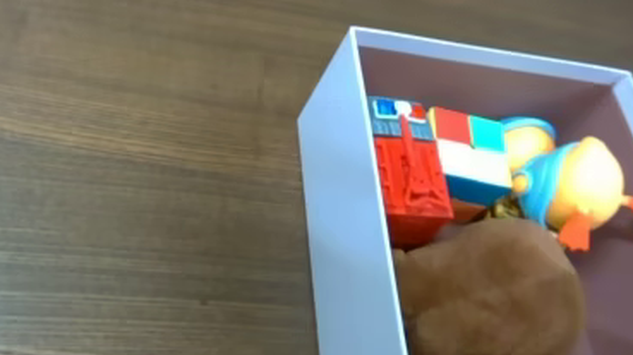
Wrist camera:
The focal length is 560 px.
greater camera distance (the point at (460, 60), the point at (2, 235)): point at (460, 60)
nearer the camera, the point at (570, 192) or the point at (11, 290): point at (11, 290)
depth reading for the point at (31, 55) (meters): 0.339
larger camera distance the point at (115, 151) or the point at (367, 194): point at (115, 151)
